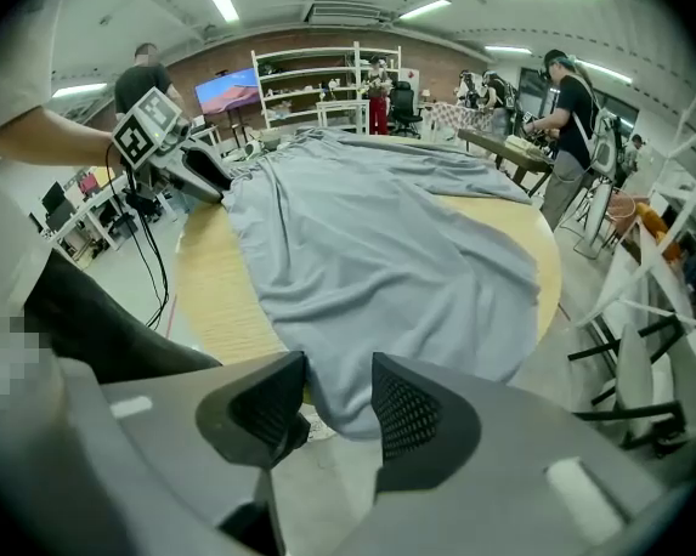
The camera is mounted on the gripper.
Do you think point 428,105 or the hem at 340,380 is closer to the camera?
The closer one is the hem at 340,380.
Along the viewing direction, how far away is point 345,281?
Roughly 13.9 centimeters.
